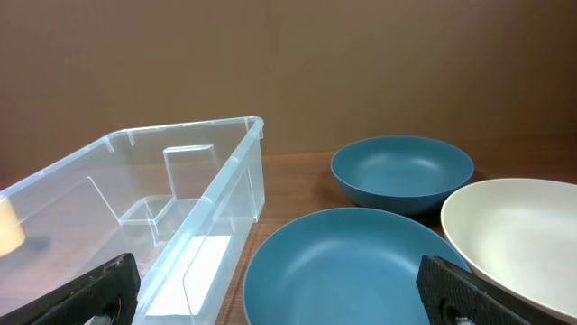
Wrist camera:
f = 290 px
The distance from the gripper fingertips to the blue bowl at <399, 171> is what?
about 44.7 cm

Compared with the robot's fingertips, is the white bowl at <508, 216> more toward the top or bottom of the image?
top

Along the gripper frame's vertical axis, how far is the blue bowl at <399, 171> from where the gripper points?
down 15.1 cm

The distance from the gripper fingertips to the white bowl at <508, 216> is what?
about 37.4 cm

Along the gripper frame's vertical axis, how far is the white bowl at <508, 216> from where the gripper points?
down 13.5 cm

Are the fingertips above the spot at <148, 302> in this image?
yes

